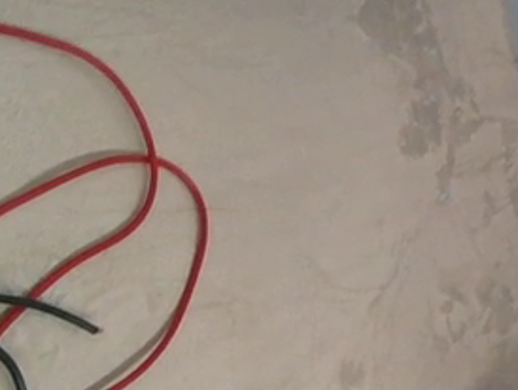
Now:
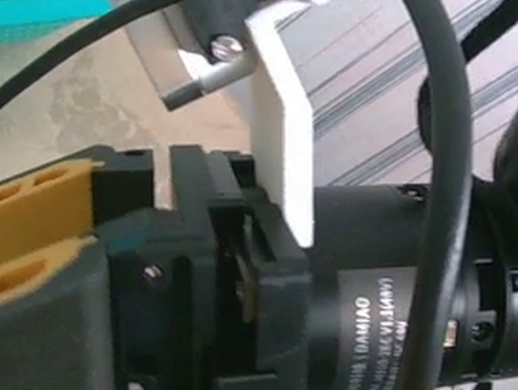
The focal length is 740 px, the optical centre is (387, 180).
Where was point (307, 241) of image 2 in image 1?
out of view
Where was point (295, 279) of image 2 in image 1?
moved
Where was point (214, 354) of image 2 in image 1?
moved
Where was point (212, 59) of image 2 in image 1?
moved
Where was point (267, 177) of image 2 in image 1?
out of view
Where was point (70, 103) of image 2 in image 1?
out of view
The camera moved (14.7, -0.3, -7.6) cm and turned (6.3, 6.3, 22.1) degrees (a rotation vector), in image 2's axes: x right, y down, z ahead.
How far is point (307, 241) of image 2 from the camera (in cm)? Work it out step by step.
In image 1: out of view, so can't triangulate
Depth by eye ≈ 17.0 cm
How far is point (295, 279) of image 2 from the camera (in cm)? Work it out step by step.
In image 1: it moved, so can't triangulate
Depth by eye ≈ 13.9 cm
